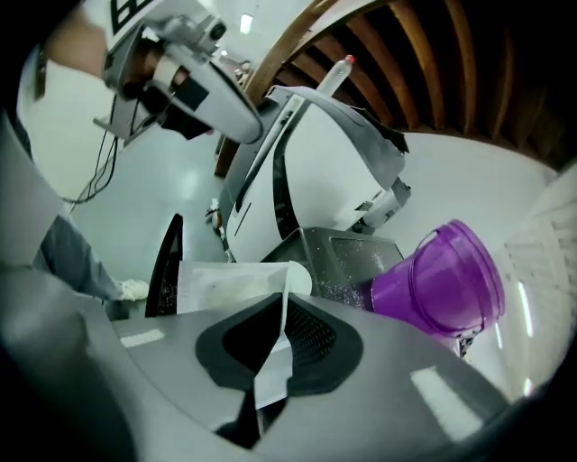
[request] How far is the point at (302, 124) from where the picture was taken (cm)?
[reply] 35.4
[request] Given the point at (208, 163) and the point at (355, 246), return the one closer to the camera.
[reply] point at (355, 246)
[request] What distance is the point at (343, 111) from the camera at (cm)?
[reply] 29.9
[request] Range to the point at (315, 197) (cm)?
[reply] 39.8
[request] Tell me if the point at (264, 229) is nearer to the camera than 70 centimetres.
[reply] yep
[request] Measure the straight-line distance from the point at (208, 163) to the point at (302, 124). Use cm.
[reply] 160.9
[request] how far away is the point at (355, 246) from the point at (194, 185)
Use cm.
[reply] 151.3
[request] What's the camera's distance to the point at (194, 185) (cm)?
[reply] 120.6
